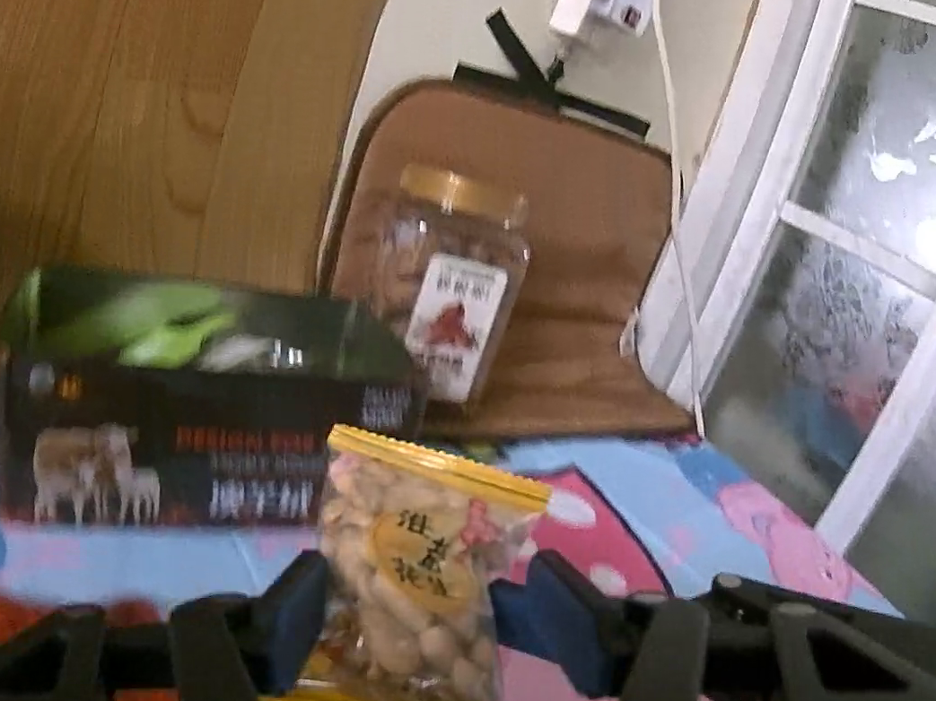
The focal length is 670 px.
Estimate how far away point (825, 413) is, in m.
0.609
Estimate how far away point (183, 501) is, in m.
0.283
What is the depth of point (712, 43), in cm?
58.0
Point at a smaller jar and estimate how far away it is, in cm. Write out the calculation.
Location: (451, 262)
Edges: (376, 264), (511, 310)
Apparent size = √((511 − 376)² + (310 − 264)²) = 143 px
Actual size ≈ 9.6 cm
Distance = focal length × actual size / apparent size = 670 × 9.6 / 143 = 45.0 cm
